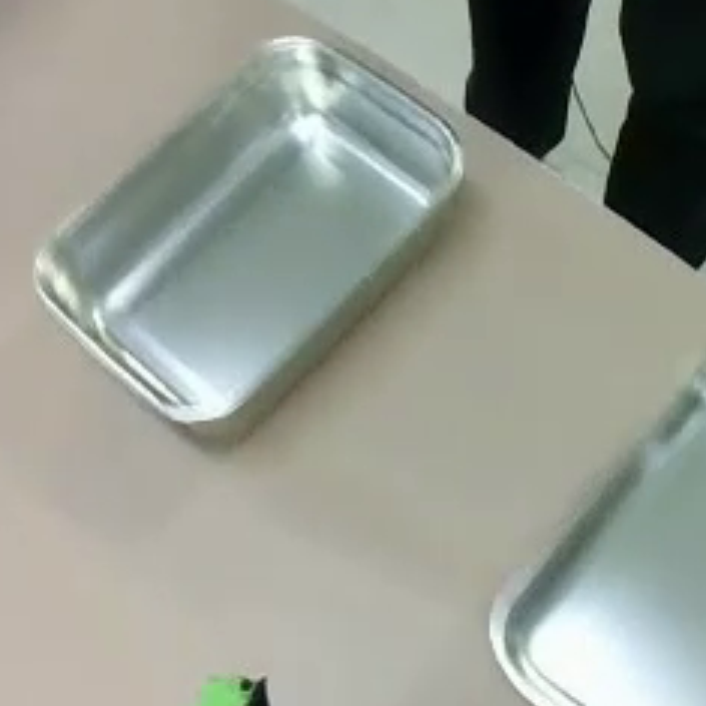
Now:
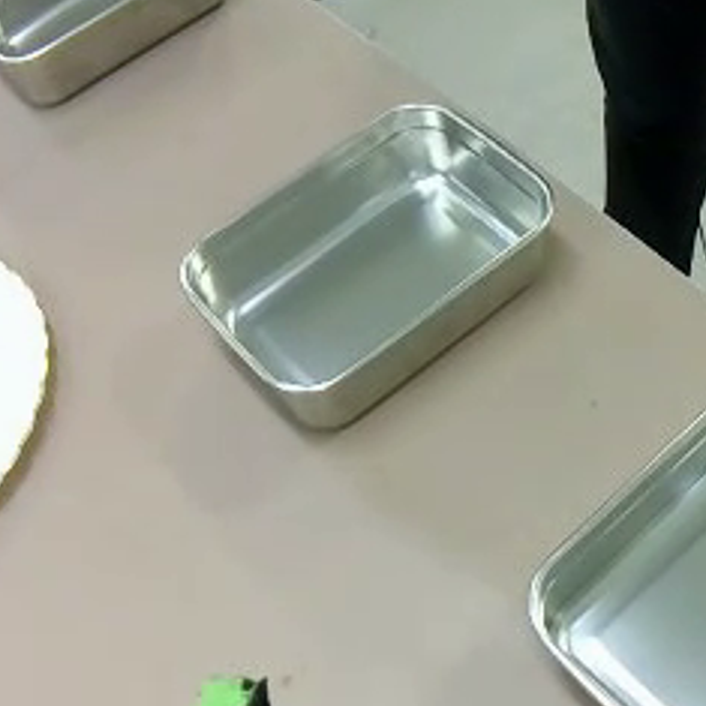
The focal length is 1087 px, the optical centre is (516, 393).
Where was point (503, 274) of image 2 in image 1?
[416, 241]
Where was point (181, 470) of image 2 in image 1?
[71, 505]
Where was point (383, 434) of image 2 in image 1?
[291, 436]
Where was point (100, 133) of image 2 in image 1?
out of view
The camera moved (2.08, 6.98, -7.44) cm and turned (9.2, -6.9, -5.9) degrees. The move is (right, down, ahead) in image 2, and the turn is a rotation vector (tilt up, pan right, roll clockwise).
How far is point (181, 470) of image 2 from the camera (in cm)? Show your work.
Same point in image 1: (71, 505)
Lens distortion: too large to triangulate
Estimated depth ≈ 55.8 cm
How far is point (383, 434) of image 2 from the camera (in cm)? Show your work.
Same point in image 1: (291, 436)
Lens distortion: small
Without the rotation = (291, 436) rotated by (-9.2, 6.9, 5.9) degrees = (410, 594)
Parallax in y = 594 − 434 = 160 px
Pixels from centre = 594 − 393 = 201 px
Depth = (focal length × move down − pixels from centre × move ahead) ÷ parallax = (1087 × 6.98 − 201 × (-7.44)) ÷ 160 = (7587.26 − (-1495.44)) ÷ 160 = 9082.7 ÷ 160 = 56.8 cm
